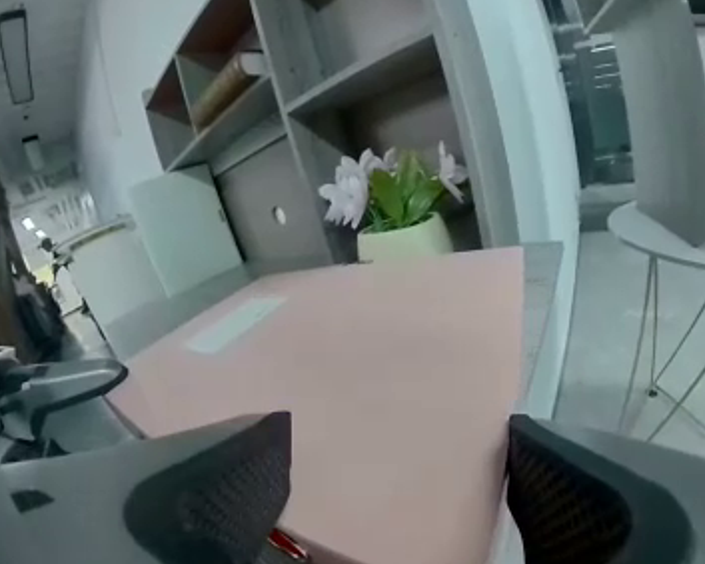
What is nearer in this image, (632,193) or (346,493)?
(346,493)

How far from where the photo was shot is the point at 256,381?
5.50 inches

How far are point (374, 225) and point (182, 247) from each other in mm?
653

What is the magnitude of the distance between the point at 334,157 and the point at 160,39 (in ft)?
3.228

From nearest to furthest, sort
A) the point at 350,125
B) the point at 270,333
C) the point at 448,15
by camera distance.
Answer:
the point at 270,333 < the point at 448,15 < the point at 350,125

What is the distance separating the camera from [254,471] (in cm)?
7.9

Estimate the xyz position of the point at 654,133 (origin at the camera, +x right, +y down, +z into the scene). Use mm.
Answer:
(530, -267, 346)

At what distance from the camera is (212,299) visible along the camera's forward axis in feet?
2.066

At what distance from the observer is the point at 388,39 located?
372 mm

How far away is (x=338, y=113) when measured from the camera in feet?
1.550

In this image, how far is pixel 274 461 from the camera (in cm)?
8.9

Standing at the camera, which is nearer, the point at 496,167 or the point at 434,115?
the point at 496,167

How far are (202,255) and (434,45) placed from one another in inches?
31.48

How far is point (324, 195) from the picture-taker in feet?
1.403

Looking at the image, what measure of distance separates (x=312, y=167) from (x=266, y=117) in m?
0.263

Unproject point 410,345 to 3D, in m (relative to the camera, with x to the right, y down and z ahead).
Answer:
(0.025, 0.028, 0.128)

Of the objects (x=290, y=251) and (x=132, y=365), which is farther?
(x=290, y=251)

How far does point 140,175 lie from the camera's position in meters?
1.454

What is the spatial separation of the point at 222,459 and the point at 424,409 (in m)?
0.067

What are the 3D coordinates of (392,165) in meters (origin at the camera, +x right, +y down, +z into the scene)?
(0.057, -0.174, 0.427)

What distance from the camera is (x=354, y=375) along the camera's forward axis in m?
0.124

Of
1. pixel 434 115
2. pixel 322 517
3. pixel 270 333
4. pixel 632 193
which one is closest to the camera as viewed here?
pixel 322 517

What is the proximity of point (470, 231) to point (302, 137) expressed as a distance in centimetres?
29.9
